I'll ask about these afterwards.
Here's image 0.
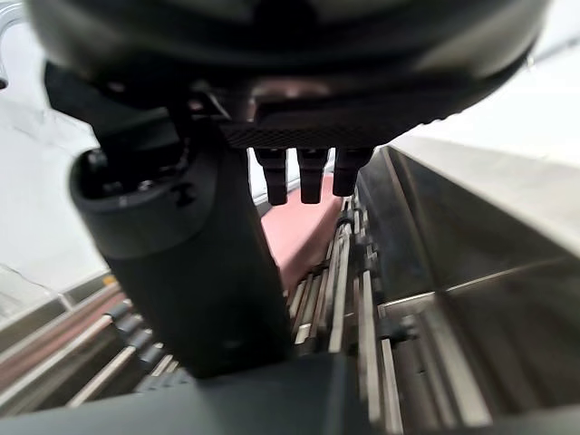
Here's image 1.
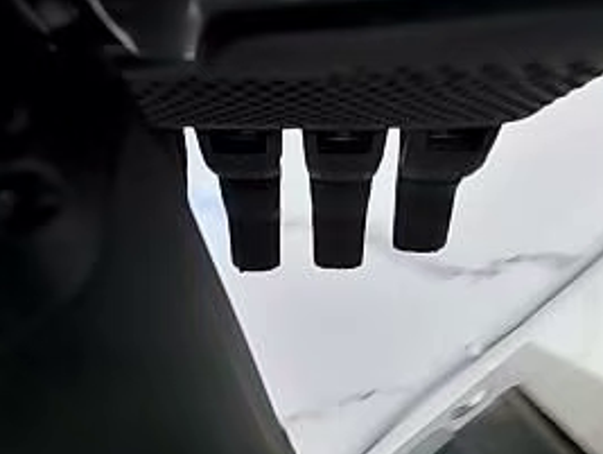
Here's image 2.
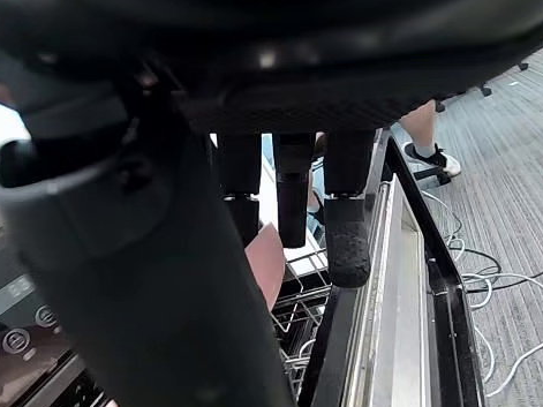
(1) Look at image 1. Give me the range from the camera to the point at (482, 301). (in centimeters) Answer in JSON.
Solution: {"value_cm": 46.9}
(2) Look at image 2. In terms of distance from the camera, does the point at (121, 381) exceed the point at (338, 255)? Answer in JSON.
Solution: {"value": false}
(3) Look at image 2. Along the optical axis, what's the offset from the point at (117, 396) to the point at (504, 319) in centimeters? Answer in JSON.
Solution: {"value_cm": 73.5}
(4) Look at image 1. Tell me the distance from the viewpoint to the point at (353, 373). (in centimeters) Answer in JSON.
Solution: {"value_cm": 48.4}
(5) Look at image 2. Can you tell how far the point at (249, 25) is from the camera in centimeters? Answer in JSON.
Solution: {"value_cm": 4.6}
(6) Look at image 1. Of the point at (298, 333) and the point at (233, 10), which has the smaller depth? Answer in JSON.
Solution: {"value": "point at (233, 10)"}
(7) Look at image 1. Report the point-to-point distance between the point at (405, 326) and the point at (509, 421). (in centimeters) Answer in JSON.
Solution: {"value_cm": 18.2}
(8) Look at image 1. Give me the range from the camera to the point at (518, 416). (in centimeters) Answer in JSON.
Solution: {"value_cm": 29.7}
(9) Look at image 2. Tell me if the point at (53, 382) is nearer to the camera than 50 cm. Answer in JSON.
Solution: {"value": true}
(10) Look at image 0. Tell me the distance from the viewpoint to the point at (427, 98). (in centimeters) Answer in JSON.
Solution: {"value_cm": 5.6}
